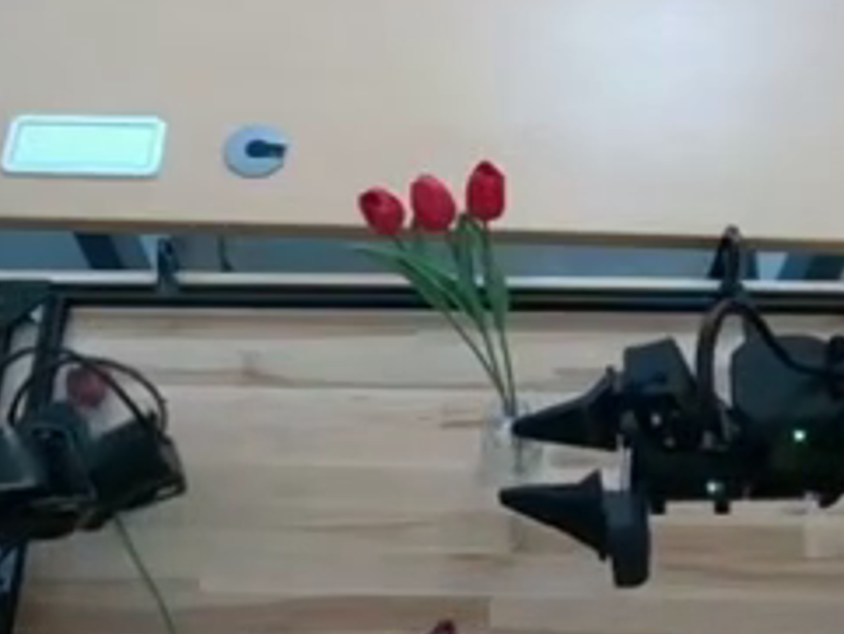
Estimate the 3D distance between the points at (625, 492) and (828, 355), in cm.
13.9
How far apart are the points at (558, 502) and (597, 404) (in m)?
0.089
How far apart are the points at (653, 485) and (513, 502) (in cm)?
9.0
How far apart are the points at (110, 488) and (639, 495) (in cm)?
45.7
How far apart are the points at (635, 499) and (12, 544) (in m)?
0.522
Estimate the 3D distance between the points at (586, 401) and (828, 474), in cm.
16.5
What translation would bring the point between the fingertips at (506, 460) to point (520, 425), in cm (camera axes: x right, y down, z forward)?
1.1, -2.4, 1.9
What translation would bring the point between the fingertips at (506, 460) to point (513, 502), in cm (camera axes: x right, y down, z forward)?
0.3, 2.8, -2.8
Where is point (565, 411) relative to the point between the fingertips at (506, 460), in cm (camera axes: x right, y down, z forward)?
4.1, -3.4, 0.8
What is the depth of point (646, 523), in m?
0.658
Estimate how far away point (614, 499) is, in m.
0.667
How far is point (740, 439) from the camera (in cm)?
68.9
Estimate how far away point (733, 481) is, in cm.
69.3
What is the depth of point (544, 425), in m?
0.772
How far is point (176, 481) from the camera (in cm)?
102.3
